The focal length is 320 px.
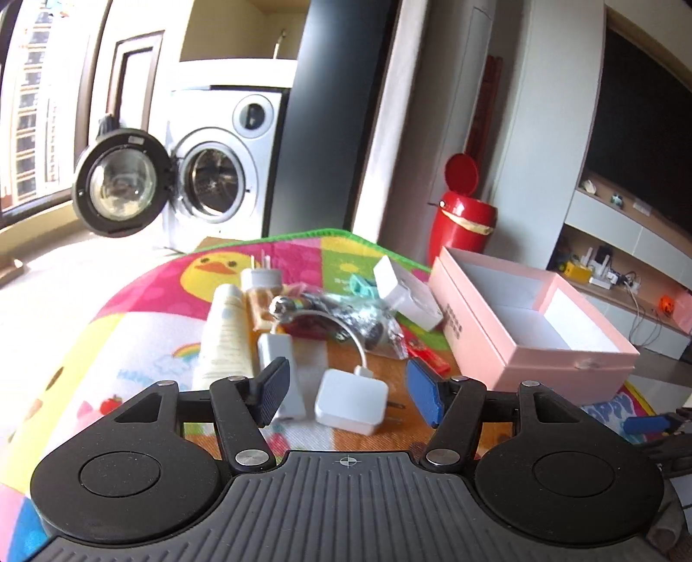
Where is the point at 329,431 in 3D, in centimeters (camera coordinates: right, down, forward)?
(-1.2, 9.6, 19.9)

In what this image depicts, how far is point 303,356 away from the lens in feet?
0.85

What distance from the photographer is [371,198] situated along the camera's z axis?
1207mm

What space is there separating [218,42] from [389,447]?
1.89 metres

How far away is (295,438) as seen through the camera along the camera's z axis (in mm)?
187

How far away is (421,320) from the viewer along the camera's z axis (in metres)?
0.32

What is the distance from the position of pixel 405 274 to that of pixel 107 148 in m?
1.39

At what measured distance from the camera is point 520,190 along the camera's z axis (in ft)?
4.76

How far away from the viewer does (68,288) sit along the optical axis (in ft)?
3.41

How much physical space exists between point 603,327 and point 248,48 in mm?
2042

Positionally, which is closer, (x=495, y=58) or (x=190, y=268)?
(x=190, y=268)

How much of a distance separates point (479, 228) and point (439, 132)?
473mm

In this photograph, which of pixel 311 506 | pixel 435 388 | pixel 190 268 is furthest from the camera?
pixel 190 268

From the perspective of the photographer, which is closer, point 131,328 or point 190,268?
point 131,328

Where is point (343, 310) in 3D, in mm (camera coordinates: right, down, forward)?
(-3, 21, 281)

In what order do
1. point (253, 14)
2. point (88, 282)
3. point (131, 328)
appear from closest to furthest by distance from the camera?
point (131, 328), point (88, 282), point (253, 14)

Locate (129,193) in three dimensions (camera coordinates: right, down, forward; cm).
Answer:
(-105.8, -45.0, 126.8)

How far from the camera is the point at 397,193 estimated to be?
4.645ft

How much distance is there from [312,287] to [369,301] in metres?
0.07

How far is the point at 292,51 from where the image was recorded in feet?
4.88

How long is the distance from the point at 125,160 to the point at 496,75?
199.9 cm

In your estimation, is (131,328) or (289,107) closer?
(131,328)

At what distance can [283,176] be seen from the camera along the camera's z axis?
1.24 metres
